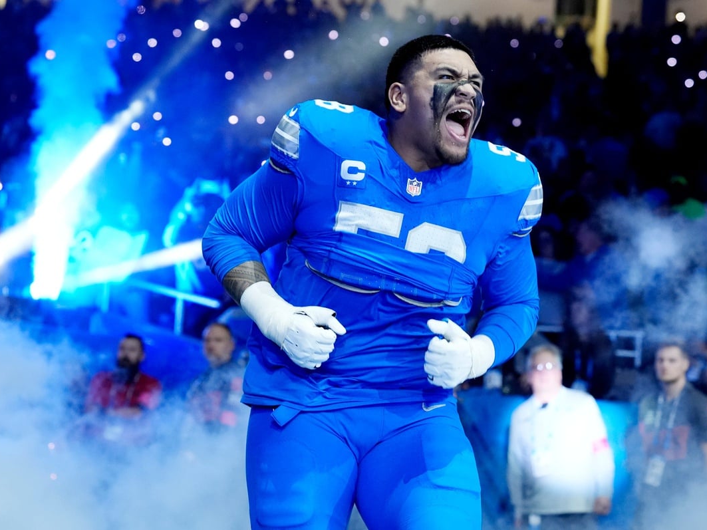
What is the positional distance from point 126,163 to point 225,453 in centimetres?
302

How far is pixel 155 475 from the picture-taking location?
4672 millimetres

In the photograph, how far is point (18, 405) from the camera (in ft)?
16.7

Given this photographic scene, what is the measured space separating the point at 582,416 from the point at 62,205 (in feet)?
14.6

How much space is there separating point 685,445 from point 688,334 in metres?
0.87

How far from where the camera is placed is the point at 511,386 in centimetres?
488

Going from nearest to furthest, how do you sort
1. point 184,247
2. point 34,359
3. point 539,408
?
point 539,408, point 34,359, point 184,247

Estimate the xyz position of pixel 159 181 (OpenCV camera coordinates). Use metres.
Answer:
(-1.52, -0.65, 6.87)

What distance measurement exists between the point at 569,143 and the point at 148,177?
3281 mm

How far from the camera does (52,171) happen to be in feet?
22.9

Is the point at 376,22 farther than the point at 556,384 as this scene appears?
Yes

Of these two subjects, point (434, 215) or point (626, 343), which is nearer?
point (434, 215)

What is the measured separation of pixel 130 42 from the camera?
6.98 m

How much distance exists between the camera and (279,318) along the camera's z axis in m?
1.93

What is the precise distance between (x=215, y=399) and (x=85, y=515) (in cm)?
102

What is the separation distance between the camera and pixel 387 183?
2019 mm

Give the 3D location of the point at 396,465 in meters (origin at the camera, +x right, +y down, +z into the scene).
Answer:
(0.09, 0.43, 1.88)

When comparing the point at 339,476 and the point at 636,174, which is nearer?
the point at 339,476

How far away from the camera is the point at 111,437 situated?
193 inches

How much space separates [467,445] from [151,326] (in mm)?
4906

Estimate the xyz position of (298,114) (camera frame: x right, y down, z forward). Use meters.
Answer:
(-0.13, -0.36, 2.10)

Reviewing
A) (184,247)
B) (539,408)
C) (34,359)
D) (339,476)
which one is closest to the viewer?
(339,476)

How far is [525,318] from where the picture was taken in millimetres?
2165
